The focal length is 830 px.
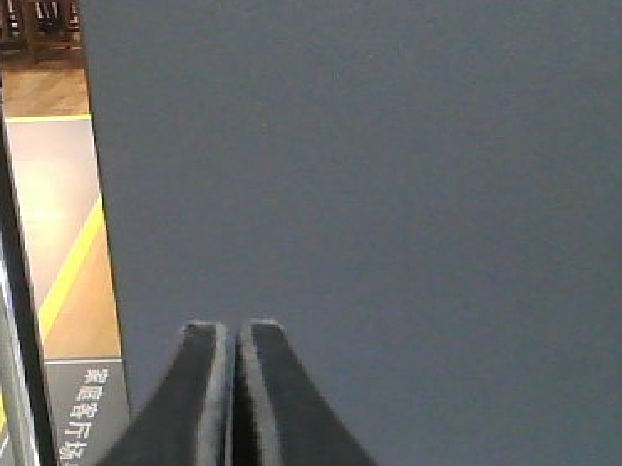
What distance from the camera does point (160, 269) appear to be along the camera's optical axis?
21.90 inches

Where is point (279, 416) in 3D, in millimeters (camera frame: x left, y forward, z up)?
(3, 91, -20)

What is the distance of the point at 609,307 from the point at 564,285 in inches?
1.27

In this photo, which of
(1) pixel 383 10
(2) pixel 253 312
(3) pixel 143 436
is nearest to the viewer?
(3) pixel 143 436

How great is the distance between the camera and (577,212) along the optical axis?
0.518m

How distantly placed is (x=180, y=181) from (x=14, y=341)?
0.639 metres

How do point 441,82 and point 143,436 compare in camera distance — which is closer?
point 143,436

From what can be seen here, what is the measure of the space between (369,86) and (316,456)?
1.379ft

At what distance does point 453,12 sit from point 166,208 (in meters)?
0.216

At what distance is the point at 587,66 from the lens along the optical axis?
0.478 meters

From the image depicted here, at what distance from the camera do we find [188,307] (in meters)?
0.571

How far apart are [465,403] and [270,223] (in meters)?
0.183

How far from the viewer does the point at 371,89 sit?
19.25 inches

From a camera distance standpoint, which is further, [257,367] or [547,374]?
[547,374]

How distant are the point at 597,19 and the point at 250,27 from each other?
19.2 centimetres

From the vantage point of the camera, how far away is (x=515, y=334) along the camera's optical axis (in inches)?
21.90

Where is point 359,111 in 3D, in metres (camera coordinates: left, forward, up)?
(-0.029, 0.495, 0.072)

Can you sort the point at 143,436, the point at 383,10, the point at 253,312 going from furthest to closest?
the point at 253,312 → the point at 383,10 → the point at 143,436

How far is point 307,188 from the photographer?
1.703 feet

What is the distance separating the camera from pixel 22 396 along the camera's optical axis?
1097 mm

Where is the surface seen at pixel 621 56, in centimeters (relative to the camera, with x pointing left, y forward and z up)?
(-17.2, 47.5, 9.9)

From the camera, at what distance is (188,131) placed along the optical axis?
20.07 inches
